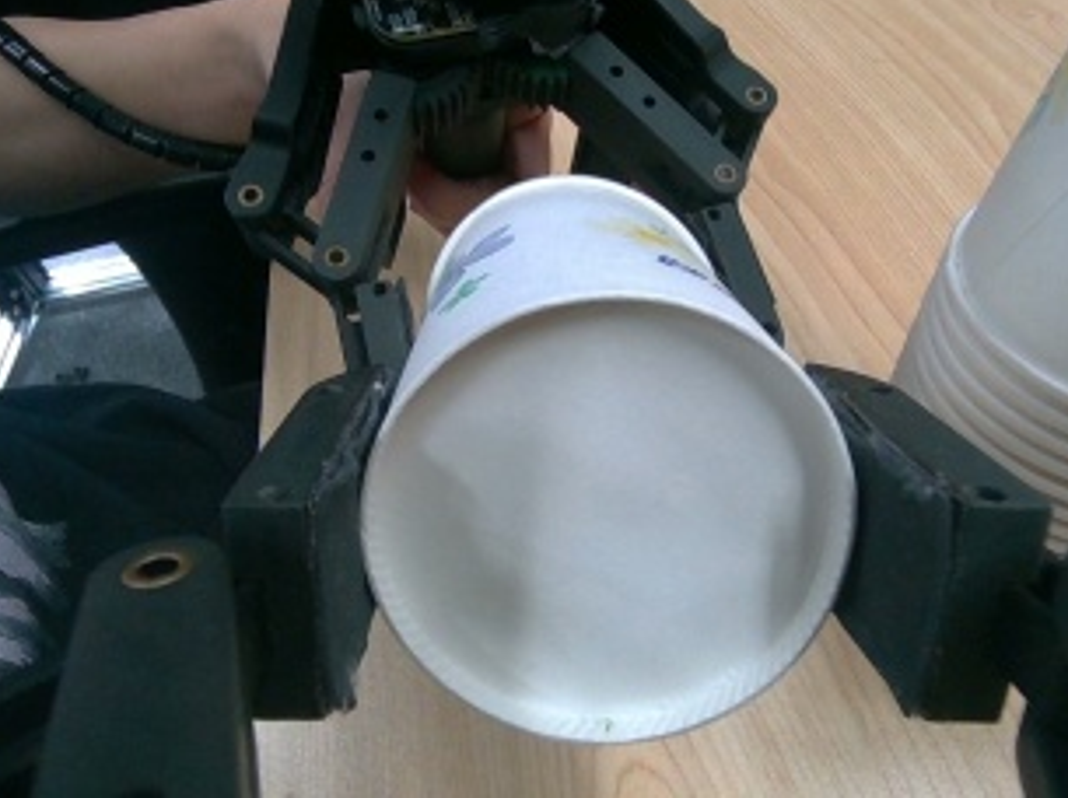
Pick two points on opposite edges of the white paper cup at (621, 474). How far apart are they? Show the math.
Real size ≈ 5.0 cm
Endpoints: (398, 398), (846, 551)
Size in pixels = √((846 - 398)² + (551 - 398)²) = 473 px
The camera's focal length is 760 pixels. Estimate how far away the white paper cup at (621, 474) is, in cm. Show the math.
Distance from the camera = focal length × real size / size in pixels = 760 × 5.0 / 473 = 8.0 cm
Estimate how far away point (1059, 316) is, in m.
0.12
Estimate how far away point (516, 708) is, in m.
0.09
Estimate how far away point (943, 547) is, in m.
0.07
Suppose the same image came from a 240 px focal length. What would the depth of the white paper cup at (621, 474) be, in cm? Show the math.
Distance from the camera = focal length × real size / size in pixels = 240 × 5.0 / 473 = 2.5 cm
